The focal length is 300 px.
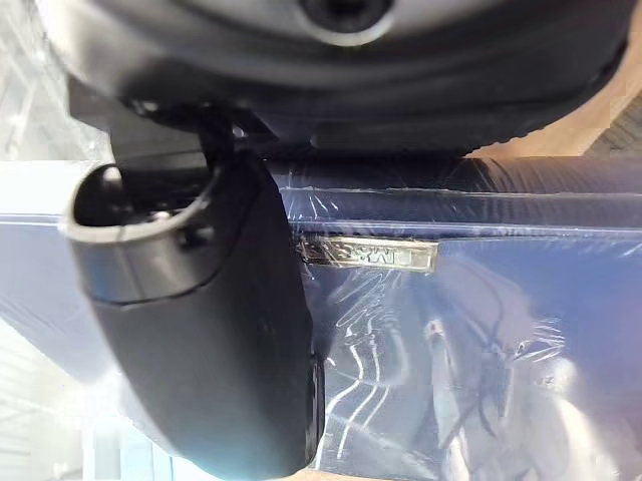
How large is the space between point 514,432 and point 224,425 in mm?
133

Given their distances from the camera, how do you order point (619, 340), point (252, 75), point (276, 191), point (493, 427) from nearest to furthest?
point (252, 75) < point (276, 191) < point (619, 340) < point (493, 427)

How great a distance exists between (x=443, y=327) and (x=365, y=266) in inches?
1.28

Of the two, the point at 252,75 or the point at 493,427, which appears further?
the point at 493,427

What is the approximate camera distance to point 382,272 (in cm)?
9.2

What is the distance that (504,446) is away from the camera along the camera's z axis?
14.3 cm

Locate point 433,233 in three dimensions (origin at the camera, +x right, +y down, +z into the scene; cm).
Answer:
(2.9, -0.3, 8.2)

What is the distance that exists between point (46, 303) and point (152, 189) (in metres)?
0.092

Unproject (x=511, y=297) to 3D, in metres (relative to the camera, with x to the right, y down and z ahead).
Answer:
(0.052, 0.015, 0.086)

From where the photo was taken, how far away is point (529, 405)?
118mm

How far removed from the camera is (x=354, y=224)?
3.21 inches

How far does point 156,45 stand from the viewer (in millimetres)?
42

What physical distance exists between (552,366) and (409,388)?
0.049 meters

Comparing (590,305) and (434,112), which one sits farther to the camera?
(590,305)

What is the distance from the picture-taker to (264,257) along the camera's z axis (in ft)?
0.197

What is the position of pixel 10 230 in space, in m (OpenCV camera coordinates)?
(-0.095, -0.004, 0.088)

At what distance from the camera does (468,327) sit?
3.72 inches

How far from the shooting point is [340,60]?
4.3cm

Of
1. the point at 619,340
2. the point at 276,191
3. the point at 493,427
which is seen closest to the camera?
the point at 276,191

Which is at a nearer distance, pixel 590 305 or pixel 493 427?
pixel 590 305

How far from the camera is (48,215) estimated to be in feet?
0.275

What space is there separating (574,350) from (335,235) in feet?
0.280

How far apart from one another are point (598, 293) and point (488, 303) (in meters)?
0.028
